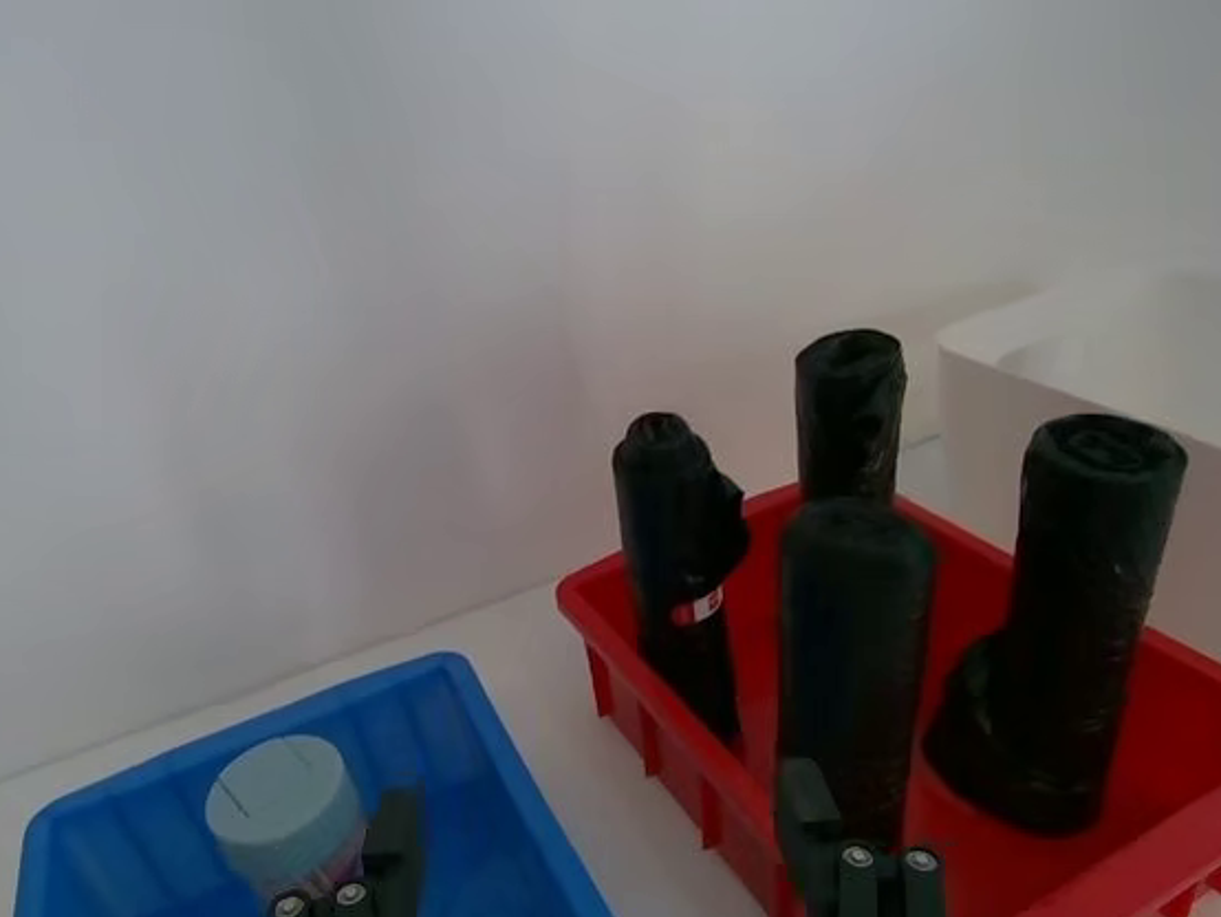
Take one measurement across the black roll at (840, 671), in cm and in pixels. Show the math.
True size ≈ 4.1 cm
Edges: (780, 669), (921, 675)
Size in pixels = √((921 - 780)² + (675 - 669)²) = 141 px
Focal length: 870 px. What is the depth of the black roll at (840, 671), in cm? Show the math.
Distance from the camera = focal length · true size / size in pixels = 870 · 4.1 / 141 = 25.3 cm
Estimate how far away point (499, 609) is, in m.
0.51
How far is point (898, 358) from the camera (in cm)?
34.9
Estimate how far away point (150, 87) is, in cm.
34.2
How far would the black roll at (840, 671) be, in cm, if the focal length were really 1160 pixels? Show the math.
Distance from the camera = focal length · true size / size in pixels = 1160 · 4.1 / 141 = 33.7 cm
